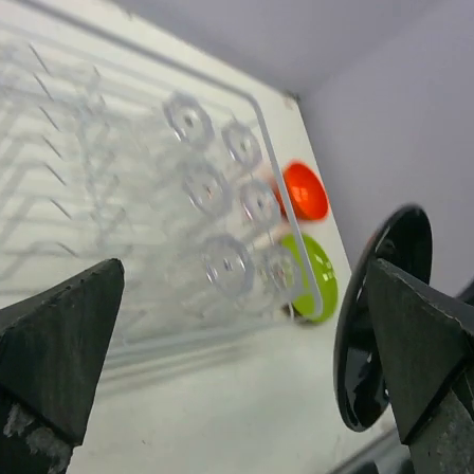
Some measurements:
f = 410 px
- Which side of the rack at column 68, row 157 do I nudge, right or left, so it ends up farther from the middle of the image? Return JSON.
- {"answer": "right"}
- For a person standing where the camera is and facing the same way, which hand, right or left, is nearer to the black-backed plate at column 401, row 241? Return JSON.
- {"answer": "right"}
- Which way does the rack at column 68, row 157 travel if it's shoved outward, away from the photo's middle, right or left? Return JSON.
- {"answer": "left"}
